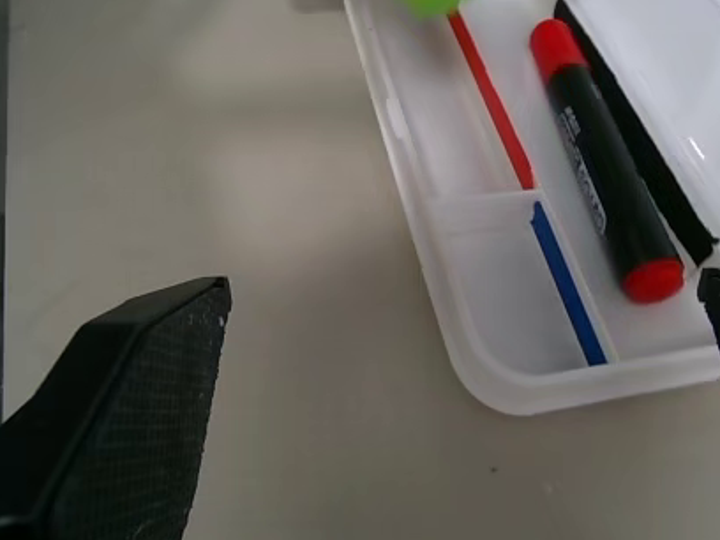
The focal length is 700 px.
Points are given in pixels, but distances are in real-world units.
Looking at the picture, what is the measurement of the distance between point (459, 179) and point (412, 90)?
1.63 inches

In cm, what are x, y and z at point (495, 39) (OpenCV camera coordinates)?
(5.2, -8.9, 26.1)

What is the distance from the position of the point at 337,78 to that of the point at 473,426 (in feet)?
0.432

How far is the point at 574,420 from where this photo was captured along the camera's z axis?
18.0 centimetres

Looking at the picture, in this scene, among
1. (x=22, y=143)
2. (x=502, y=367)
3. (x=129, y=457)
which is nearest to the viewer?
(x=129, y=457)

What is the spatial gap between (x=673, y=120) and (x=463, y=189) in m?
0.076

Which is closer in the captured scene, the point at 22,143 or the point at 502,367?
the point at 502,367

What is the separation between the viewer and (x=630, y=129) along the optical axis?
0.225 meters

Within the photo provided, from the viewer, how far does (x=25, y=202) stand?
207mm

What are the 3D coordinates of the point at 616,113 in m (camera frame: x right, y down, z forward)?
(0.088, -0.054, 0.230)

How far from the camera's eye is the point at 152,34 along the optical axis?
0.829 ft

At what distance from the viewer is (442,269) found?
0.626 feet

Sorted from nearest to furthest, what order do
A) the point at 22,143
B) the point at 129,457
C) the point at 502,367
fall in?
the point at 129,457
the point at 502,367
the point at 22,143

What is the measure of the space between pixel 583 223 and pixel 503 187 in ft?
0.091

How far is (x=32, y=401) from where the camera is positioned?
0.067 m

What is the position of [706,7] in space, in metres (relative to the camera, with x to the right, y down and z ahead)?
(0.116, -0.088, 0.219)

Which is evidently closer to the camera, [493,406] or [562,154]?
[493,406]

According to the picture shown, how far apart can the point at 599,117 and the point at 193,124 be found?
0.132 m

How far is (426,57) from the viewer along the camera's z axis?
0.835ft

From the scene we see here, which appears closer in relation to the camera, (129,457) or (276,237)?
(129,457)

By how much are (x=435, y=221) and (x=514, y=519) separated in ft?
0.272

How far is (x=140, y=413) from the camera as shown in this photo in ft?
0.236

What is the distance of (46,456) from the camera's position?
60 mm
